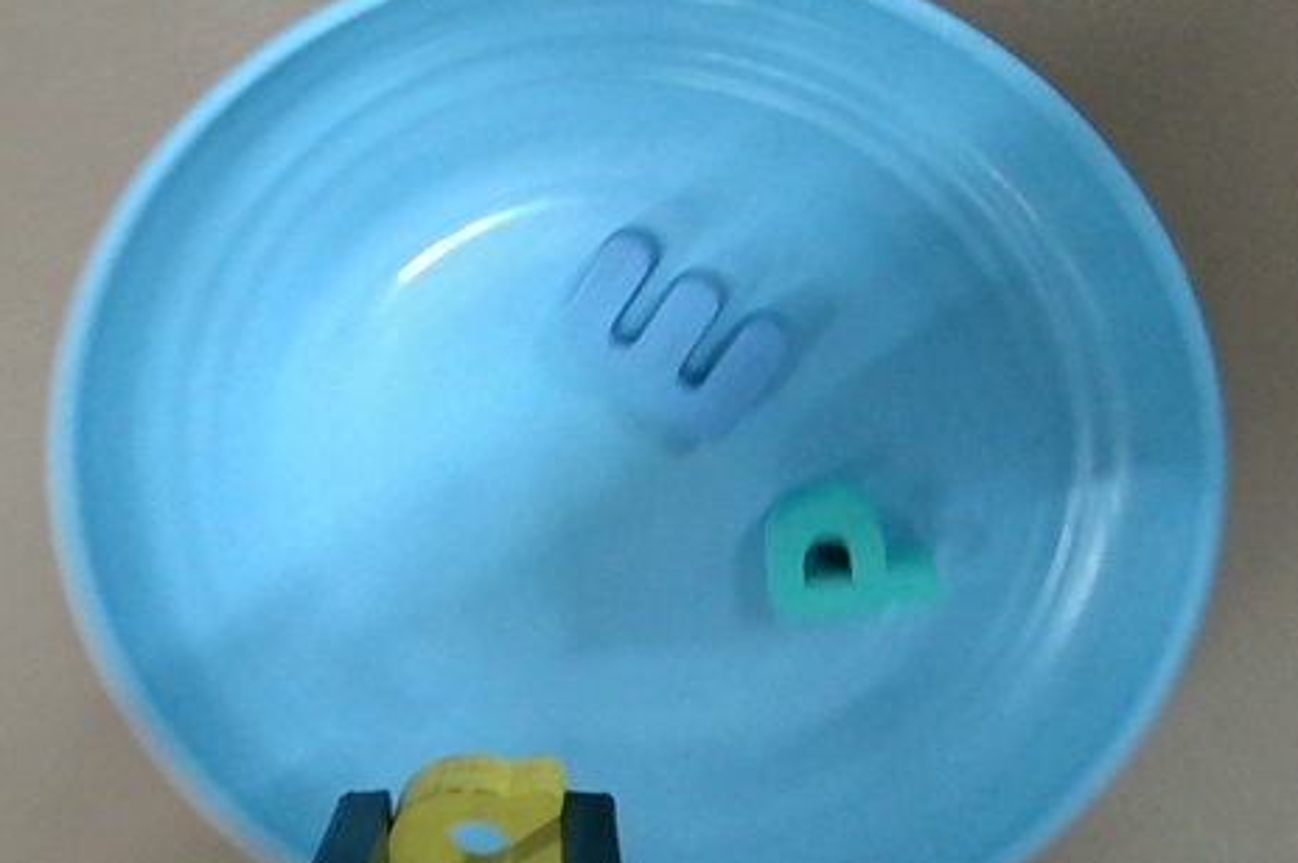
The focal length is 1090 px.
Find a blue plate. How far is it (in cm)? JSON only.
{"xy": [385, 530], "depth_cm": 21.0}
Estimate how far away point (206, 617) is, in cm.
21.2
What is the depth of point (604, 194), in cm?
18.2
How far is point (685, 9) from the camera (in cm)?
16.0
